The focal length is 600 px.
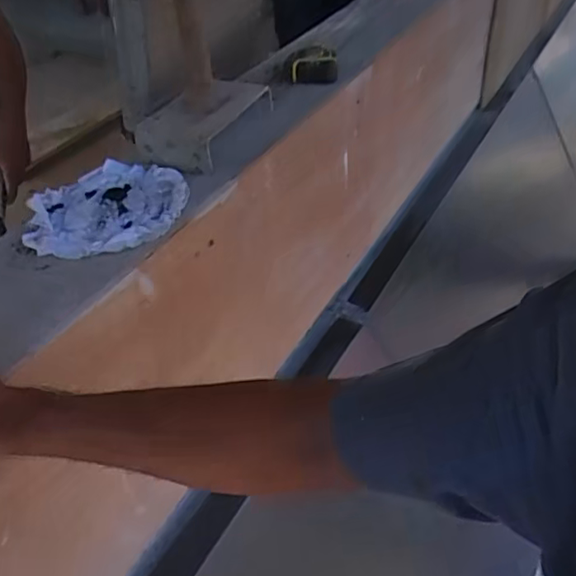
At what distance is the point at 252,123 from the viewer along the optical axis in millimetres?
746

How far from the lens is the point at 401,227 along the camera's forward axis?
1236 mm

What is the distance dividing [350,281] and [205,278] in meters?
0.46

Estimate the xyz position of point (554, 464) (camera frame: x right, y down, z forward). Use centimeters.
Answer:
(12.5, 8.2, 27.9)

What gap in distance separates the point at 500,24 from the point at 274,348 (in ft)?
4.41

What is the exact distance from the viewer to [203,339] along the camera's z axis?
76.7cm

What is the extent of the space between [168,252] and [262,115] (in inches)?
10.89

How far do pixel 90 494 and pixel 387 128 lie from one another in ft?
2.60

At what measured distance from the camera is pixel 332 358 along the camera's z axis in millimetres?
996

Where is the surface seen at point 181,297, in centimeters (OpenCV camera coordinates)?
(-12.2, 1.1, 68.2)

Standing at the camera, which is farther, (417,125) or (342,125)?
(417,125)

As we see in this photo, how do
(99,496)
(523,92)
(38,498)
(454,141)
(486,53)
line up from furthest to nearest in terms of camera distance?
1. (523,92)
2. (486,53)
3. (454,141)
4. (99,496)
5. (38,498)

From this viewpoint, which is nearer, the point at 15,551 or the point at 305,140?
the point at 15,551

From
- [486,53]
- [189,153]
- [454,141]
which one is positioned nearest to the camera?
[189,153]

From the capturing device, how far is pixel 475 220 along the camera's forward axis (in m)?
1.51

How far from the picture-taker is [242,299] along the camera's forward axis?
77.2 cm

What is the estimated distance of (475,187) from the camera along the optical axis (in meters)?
1.52

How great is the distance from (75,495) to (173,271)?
23.6cm

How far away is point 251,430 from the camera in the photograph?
40.3 cm

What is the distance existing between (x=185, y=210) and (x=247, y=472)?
300 millimetres

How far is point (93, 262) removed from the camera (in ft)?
1.84

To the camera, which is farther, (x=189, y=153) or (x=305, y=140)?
(x=305, y=140)

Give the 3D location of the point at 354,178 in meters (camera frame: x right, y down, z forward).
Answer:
(0.113, -0.185, 1.014)
